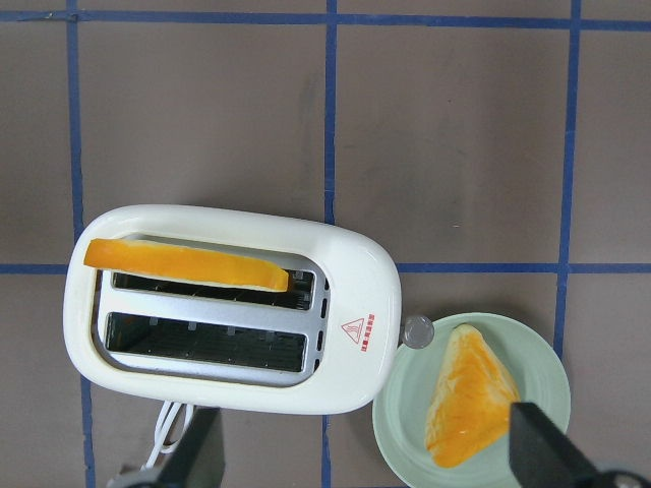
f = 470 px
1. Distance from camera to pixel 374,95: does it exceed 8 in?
Yes.
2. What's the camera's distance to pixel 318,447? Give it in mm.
490
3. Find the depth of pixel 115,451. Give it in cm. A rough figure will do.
48
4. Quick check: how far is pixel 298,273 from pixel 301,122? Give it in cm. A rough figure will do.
19
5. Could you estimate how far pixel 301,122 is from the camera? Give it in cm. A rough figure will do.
46
